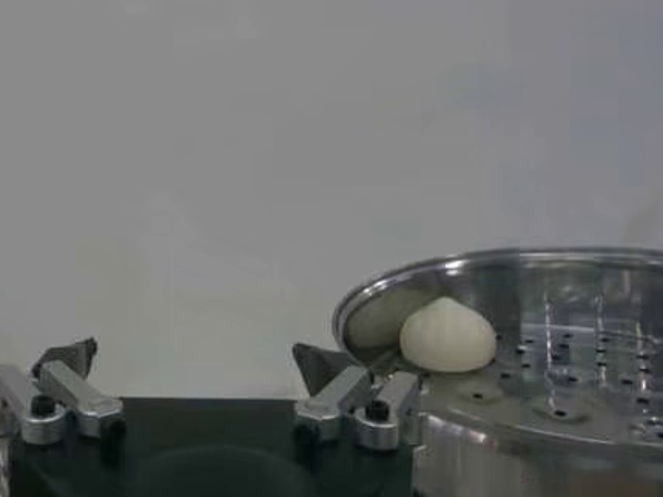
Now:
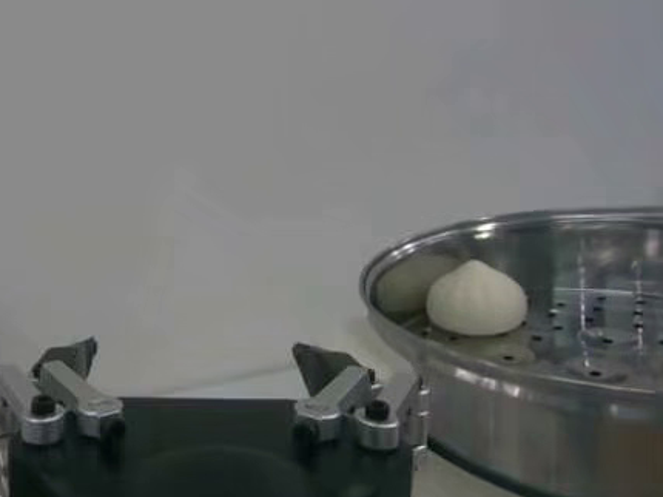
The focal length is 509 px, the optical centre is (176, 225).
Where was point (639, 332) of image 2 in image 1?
[602, 370]
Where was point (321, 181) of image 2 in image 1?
[299, 213]
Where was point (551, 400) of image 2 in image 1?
[515, 447]
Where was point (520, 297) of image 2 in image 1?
[489, 333]
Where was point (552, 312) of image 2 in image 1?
[520, 349]
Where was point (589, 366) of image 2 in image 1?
[554, 406]
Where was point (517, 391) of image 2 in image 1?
[482, 437]
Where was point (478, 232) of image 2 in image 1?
[449, 269]
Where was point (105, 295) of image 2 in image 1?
[85, 324]
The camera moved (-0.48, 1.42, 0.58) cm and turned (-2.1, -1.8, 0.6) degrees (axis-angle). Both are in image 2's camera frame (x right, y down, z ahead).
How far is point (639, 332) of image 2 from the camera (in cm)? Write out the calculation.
Same point in image 1: (602, 370)
Lens distortion: small
With the camera's turn undone = (602, 370) rotated by (2.1, 1.8, -0.6) degrees = (627, 349)
Parallax in y = 349 − 332 = 17 px
Pixels from centre = 349 − 225 = 124 px
Depth = (focal length × move down − pixels from centre × move ahead) ÷ parallax = (509 × 1.42 − 124 × 0.58) ÷ 17 = (722.78 − 71.92) ÷ 17 = 650.86 ÷ 17 = 38.3 cm
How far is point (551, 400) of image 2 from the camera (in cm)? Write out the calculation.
Same point in image 1: (515, 447)
Lens distortion: small
With the camera's turn undone = (515, 447) rotated by (2.1, 1.8, -0.6) degrees = (535, 426)
Parallax in y = 426 − 400 = 26 px
Pixels from centre = 426 − 225 = 201 px
Depth = (focal length × move down − pixels from centre × move ahead) ÷ parallax = (509 × 1.42 − 201 × 0.58) ÷ 26 = (722.78 − 116.58) ÷ 26 = 606.2 ÷ 26 = 23.3 cm
